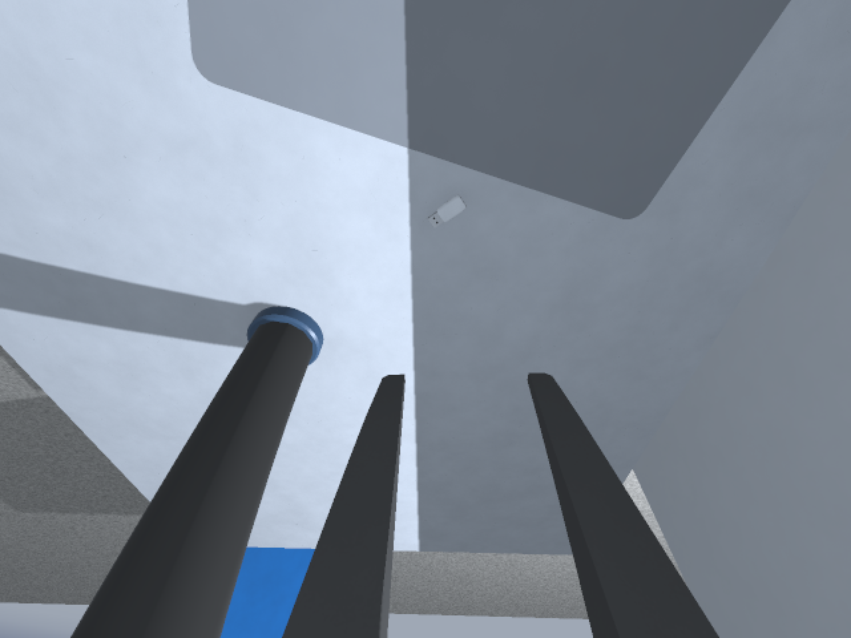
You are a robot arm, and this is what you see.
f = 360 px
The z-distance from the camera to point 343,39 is 28.0 centimeters.
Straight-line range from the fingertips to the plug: 26.0 centimeters.
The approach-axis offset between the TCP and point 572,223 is 26.5 centimeters.
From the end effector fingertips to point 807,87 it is 39.9 centimeters.
